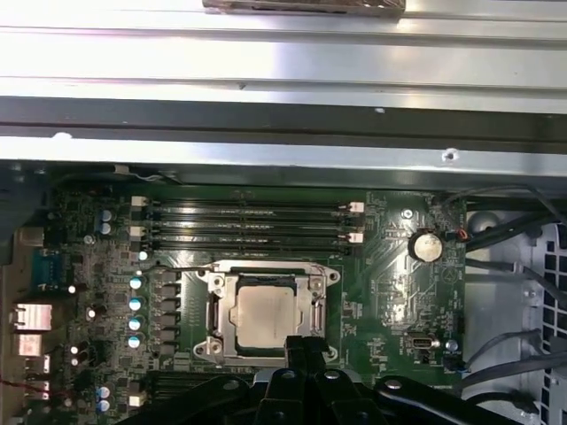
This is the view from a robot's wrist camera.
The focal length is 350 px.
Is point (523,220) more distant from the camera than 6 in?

Yep.

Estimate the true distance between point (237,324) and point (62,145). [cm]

~17.5 cm.

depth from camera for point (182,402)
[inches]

~3.9 in.

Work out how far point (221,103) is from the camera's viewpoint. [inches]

~4.1 in.

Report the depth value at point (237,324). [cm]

~24.6 cm.

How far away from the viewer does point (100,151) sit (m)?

~0.104 m.

